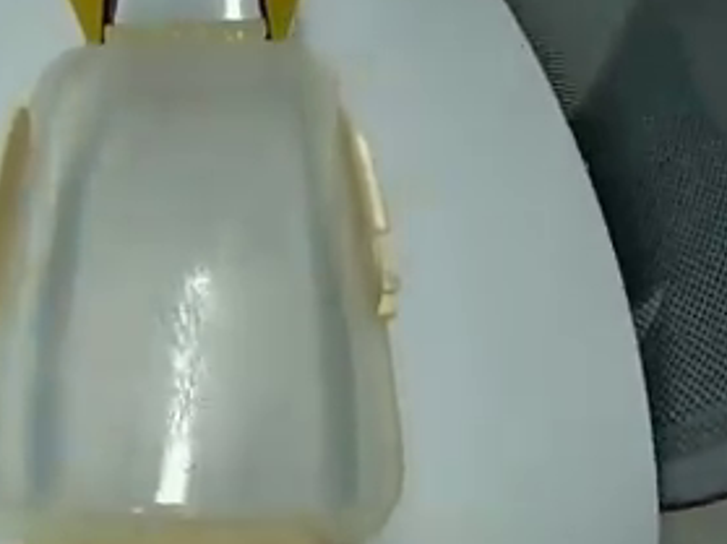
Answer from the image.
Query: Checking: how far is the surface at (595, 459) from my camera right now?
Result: about 20.0 cm
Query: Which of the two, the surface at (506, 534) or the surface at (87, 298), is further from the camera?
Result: the surface at (506, 534)
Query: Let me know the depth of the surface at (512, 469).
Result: about 19.0 cm
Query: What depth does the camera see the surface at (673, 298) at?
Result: about 24.3 cm
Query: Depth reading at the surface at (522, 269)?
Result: about 23.3 cm
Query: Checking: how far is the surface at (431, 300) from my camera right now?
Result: about 21.5 cm
